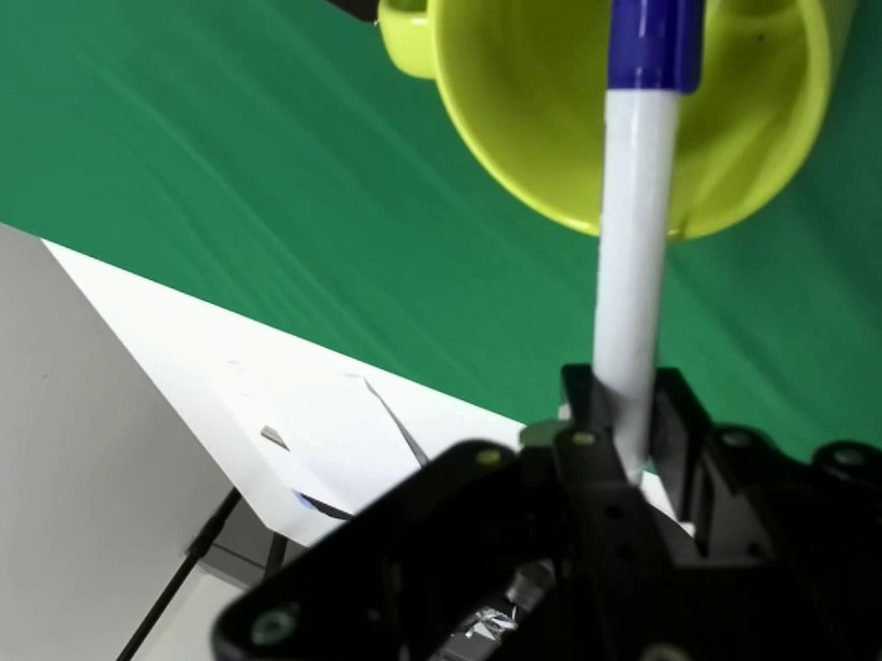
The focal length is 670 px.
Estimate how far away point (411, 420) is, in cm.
60.5
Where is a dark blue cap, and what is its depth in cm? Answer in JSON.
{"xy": [653, 53], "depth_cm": 13.0}
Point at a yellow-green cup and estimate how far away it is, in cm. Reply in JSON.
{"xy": [511, 53], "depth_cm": 20.0}
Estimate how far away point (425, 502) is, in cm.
10.6
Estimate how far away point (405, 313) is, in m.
0.428
